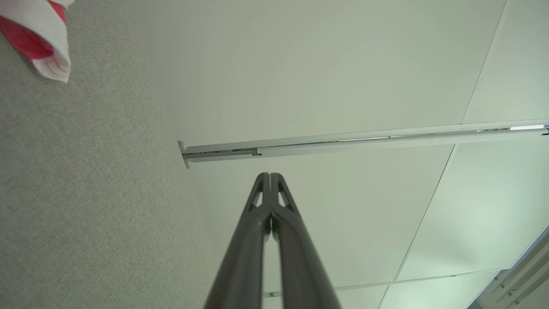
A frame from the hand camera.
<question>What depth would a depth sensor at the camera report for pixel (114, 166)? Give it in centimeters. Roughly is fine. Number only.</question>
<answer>20</answer>
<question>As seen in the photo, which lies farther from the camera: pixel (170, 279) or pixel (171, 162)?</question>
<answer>pixel (171, 162)</answer>
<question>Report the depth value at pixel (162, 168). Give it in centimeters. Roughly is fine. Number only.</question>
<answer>30</answer>
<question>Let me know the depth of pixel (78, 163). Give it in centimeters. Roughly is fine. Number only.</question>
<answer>16</answer>
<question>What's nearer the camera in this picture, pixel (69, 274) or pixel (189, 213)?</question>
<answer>pixel (69, 274)</answer>
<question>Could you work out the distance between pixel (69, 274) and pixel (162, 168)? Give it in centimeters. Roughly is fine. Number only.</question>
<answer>17</answer>
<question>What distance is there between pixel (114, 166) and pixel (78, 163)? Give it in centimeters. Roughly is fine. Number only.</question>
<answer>4</answer>
